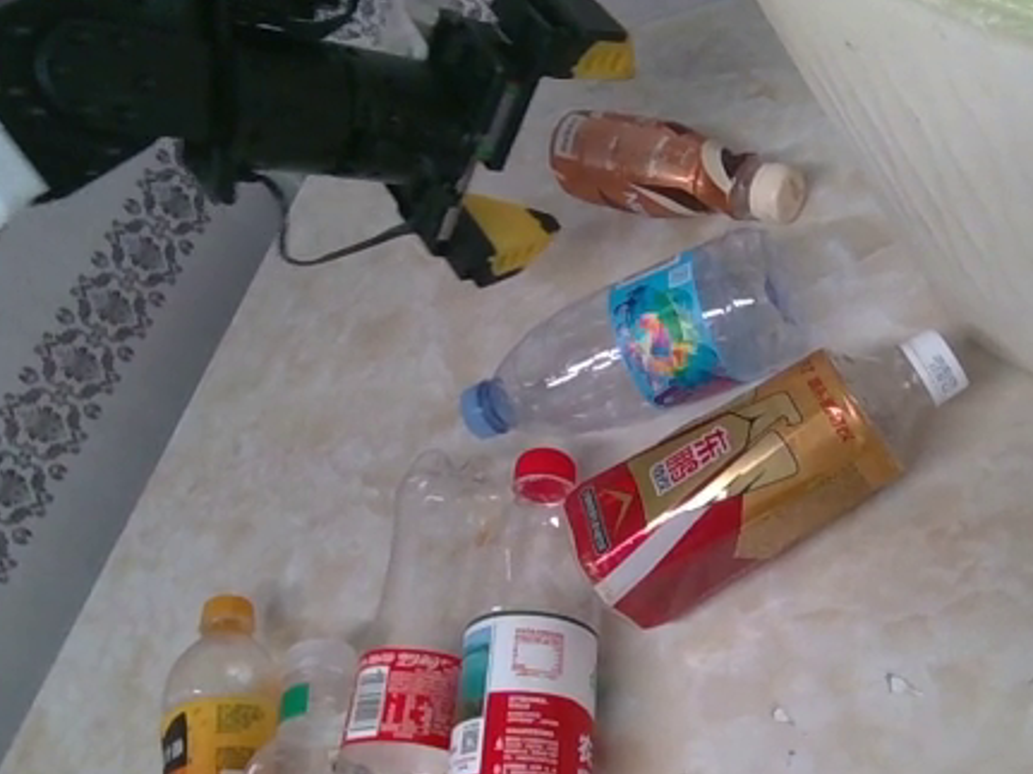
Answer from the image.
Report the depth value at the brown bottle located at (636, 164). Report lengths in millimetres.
Somewhere near 550 mm.

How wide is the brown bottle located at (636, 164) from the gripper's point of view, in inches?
I'd put it at 2.0 in.

